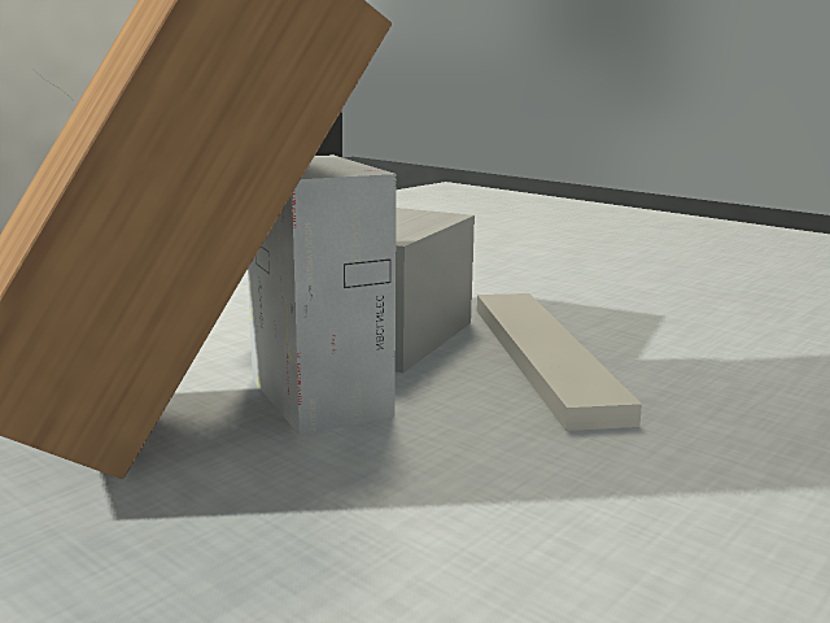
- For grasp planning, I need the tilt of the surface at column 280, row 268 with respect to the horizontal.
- ~90 deg.
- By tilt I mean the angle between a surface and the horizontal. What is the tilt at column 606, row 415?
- ~90 deg.
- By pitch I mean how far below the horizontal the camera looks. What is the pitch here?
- ~17 deg.
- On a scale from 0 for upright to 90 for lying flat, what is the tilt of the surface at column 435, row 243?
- ~0 deg.
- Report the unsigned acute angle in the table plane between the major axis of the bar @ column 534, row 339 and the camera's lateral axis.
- ~81 deg.
